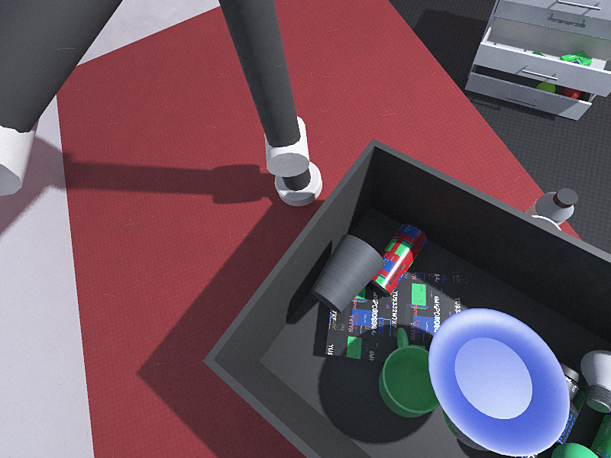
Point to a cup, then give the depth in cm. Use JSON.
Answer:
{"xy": [347, 272], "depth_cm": 52.7}

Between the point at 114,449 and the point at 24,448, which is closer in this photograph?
the point at 24,448

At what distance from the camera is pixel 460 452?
53.8 centimetres

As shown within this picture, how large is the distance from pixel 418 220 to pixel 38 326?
2.380ft

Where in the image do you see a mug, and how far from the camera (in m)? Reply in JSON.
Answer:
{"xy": [407, 380], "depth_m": 0.550}

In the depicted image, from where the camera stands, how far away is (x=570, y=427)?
0.476 metres

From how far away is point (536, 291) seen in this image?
57.7 cm

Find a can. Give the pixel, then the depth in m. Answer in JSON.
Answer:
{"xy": [398, 259], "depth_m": 0.587}

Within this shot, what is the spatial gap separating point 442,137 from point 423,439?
1.956 ft

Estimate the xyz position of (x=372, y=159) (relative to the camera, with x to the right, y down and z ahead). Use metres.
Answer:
(0.108, -0.112, 0.548)

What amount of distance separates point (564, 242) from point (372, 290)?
0.963ft

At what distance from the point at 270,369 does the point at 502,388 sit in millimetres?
375

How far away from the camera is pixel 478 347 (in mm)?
451

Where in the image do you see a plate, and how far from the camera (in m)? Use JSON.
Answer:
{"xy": [499, 382], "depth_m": 0.430}

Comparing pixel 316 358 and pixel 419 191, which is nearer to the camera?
pixel 419 191

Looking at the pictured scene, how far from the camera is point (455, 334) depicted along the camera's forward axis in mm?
453

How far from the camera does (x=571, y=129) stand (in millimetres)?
1612

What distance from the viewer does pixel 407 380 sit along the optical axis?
55.0 centimetres

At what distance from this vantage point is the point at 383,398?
532 mm

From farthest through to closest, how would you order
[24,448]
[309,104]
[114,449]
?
[309,104] → [114,449] → [24,448]

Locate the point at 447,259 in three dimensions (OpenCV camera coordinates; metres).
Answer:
(0.274, 0.060, 0.653)
